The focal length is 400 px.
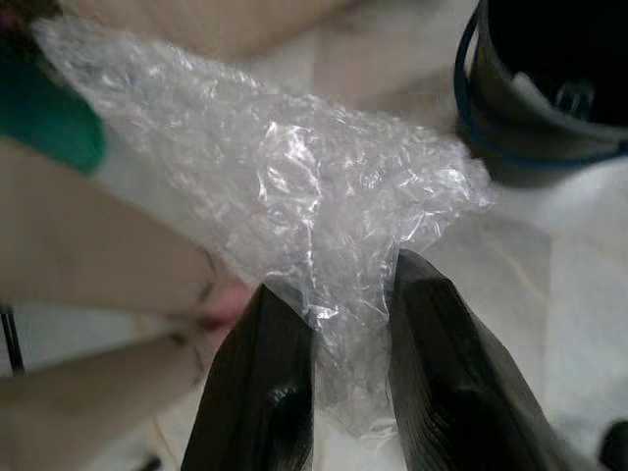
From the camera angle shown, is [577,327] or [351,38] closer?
[577,327]

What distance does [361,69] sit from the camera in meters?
0.841

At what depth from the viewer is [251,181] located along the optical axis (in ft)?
0.303

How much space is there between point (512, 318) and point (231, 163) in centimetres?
67.8

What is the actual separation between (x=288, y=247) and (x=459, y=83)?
0.504 meters

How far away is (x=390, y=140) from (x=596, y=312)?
27.67 inches

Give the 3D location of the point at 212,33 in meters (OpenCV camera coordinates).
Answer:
(-0.174, -0.339, 0.662)

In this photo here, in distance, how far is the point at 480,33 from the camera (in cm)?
42.2

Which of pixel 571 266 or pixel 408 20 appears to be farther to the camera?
pixel 408 20

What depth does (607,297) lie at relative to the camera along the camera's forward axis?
0.641 meters

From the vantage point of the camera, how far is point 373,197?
0.095 metres

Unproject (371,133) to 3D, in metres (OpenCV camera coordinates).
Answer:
(0.014, -0.027, 0.103)

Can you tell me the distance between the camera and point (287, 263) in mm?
86

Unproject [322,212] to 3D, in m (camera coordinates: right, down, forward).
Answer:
(0.001, -0.005, 0.091)

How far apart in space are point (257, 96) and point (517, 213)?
0.690m

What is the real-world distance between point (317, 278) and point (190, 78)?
6.1 centimetres

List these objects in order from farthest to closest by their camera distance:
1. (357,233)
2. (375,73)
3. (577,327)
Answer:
1. (375,73)
2. (577,327)
3. (357,233)

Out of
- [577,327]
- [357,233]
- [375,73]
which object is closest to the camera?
[357,233]

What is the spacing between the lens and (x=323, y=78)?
845 millimetres

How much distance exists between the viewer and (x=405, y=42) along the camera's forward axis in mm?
842

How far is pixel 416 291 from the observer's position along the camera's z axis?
7.4 cm

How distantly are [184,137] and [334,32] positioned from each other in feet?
2.867

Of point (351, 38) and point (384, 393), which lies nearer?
point (384, 393)
